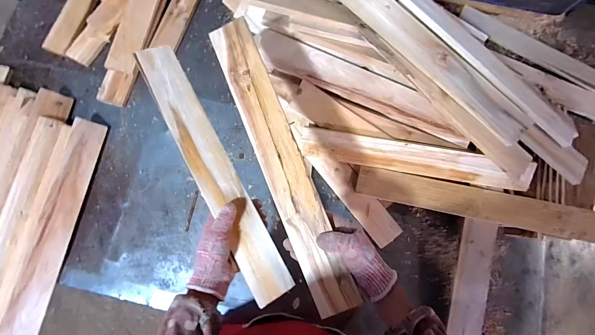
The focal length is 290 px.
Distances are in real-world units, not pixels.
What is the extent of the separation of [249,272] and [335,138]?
0.34 m

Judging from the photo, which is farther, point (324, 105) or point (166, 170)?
point (166, 170)

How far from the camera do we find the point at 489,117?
0.59m

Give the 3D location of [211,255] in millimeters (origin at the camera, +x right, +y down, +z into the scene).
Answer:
(-133, 135, 455)

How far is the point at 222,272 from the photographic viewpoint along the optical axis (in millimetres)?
459

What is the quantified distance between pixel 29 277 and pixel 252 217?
0.54 meters

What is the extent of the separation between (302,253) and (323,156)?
28.6cm

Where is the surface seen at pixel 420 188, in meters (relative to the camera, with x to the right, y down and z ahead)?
(0.281, 0.048, 0.673)

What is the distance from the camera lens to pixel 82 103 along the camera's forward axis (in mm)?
770

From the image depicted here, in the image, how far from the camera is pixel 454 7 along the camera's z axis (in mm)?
837

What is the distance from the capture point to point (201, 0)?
824mm

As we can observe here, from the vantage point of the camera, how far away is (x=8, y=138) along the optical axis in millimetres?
697

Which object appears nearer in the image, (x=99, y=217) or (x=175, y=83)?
(x=175, y=83)

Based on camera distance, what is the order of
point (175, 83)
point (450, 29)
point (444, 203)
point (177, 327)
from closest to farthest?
point (177, 327)
point (175, 83)
point (450, 29)
point (444, 203)

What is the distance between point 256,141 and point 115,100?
0.50 meters

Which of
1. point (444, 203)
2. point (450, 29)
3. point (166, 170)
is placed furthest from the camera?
point (166, 170)

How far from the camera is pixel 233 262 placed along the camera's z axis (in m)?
0.49

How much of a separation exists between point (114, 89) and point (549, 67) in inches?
45.95

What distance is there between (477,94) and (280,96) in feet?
1.34

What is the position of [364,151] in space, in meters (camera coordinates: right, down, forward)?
(0.151, -0.036, 0.657)

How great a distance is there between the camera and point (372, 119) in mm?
651

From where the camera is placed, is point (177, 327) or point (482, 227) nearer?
point (177, 327)

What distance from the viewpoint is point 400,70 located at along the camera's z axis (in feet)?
1.98
